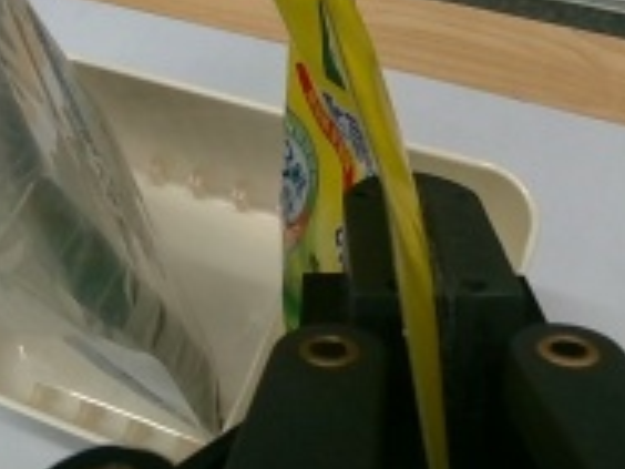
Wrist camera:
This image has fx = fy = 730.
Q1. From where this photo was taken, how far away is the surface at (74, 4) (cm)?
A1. approximately 45.5cm

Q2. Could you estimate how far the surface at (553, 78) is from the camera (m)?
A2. approximately 0.412m

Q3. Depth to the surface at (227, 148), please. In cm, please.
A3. approximately 33.5cm

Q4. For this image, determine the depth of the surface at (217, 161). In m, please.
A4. approximately 0.351m

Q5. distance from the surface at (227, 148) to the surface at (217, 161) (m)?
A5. approximately 0.018m

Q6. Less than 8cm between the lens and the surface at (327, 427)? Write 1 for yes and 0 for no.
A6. 1

